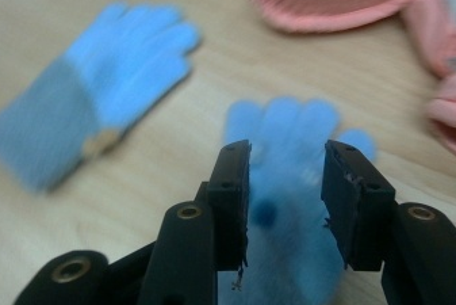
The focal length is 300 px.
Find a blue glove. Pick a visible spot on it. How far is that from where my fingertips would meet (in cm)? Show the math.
Where the fingertips would meet: pixel (281, 170), depth ≈ 11.2 cm
Blue glove: pixel (99, 79), depth ≈ 16.4 cm
Ahead = object depth - fingertip depth = 16.4 - 11.2 = 5.2 cm
Right of the fingertips ≈ -9.7 cm
Down from the fingertips ≈ -4.8 cm
Total distance = √(ahead² + right² + down²) = √(5.2² + (-9.7)² + (-4.8)²) = 12.0 cm
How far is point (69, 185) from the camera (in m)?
0.150
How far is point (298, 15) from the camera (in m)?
0.175
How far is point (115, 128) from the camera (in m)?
0.153
